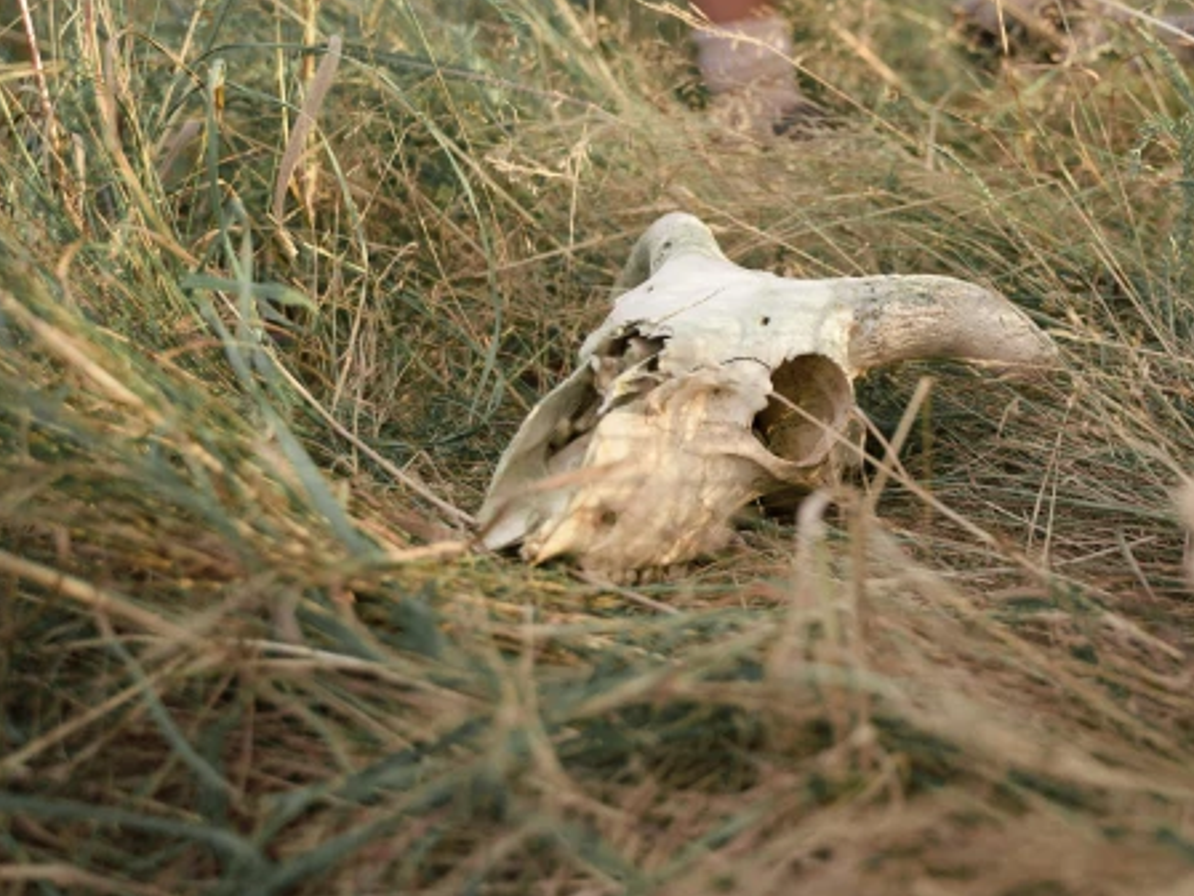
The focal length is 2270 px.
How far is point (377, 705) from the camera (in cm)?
99.3
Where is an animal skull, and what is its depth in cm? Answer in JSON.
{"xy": [720, 401], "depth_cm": 117.4}
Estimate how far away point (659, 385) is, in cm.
116.4
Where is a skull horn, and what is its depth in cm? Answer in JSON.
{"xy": [942, 324], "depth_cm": 125.9}
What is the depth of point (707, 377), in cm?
116.9
